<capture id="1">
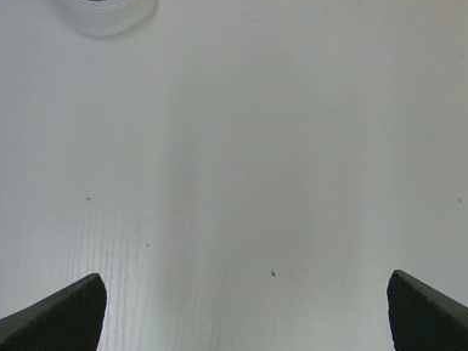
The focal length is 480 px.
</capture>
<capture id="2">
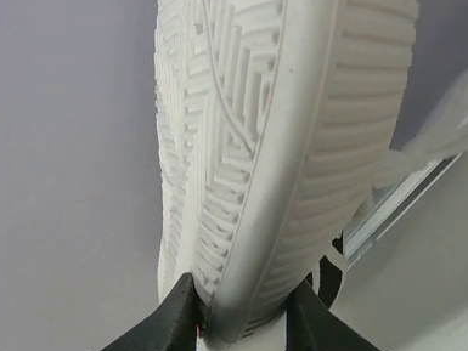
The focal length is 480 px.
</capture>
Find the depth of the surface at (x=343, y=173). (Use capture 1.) 41.3 cm
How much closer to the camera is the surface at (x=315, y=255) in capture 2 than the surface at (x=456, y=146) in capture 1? 31.5 cm
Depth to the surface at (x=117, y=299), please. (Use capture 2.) 30.0 cm
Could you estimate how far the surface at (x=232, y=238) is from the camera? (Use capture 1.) 39.1 cm
